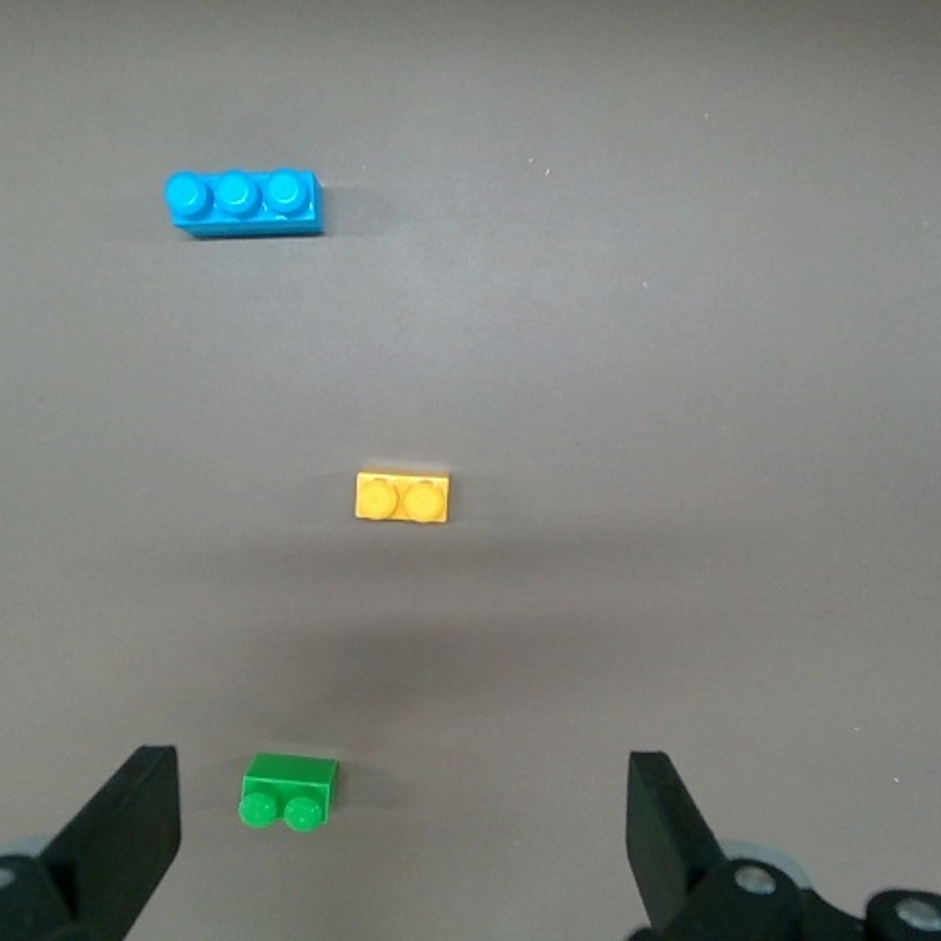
Query: in gripper frame, up/down to the yellow block at (416, 498)? Report lengths in centimetres. Tell me briefly.
Result: Estimate: 1.7 cm up.
Query: How far must the end effector move forward until its tips are level with the yellow block at (416, 498)? Report lengths in centimetres. Tell me briefly.
Result: Approx. 35.8 cm.
